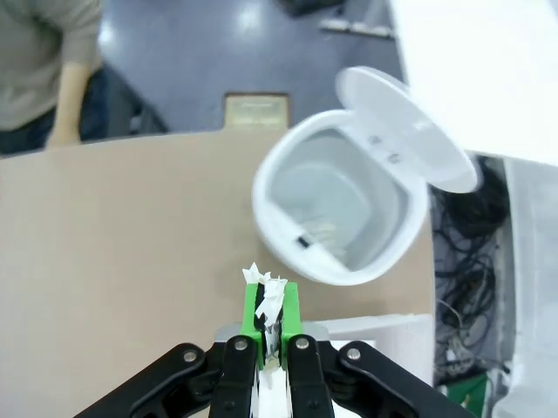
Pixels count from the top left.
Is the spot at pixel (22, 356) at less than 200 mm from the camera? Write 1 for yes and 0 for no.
0
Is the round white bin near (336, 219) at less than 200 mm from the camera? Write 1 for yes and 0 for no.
0
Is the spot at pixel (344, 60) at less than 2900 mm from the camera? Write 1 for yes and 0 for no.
1
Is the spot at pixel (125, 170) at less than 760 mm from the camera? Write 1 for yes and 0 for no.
1
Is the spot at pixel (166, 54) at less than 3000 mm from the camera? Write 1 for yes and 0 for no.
1
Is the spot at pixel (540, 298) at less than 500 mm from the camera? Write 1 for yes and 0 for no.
0
